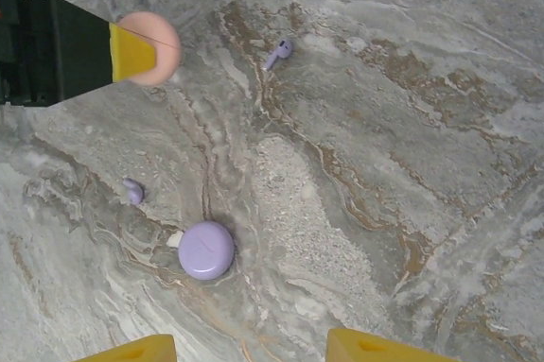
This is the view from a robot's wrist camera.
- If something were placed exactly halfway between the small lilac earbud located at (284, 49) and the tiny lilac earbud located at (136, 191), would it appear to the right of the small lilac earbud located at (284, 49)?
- No.
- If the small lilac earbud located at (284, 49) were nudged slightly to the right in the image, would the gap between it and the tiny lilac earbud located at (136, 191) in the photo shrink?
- No.
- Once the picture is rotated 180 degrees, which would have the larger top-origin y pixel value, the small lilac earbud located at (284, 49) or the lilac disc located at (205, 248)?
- The small lilac earbud.
